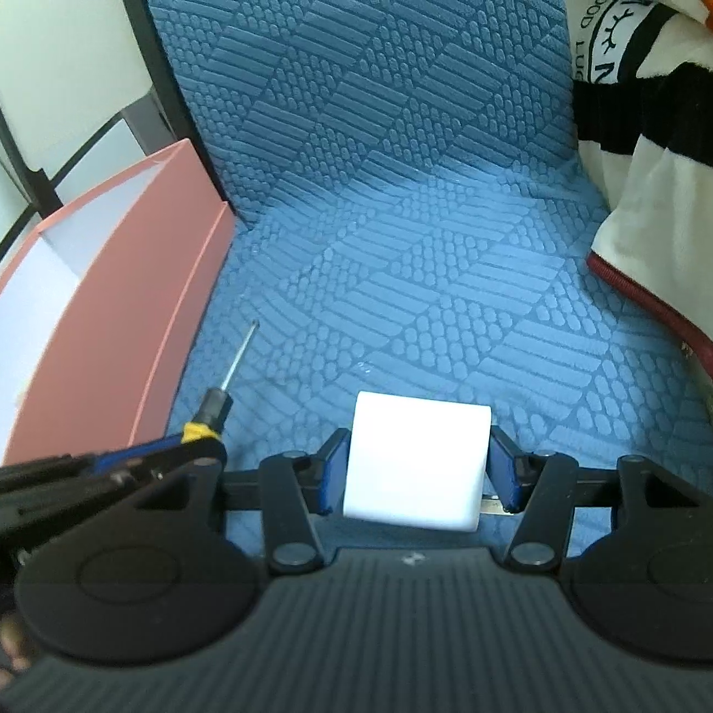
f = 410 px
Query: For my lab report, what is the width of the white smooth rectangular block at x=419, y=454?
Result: 1.7 in.
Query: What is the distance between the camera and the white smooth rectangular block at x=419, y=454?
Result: 5.1 in.
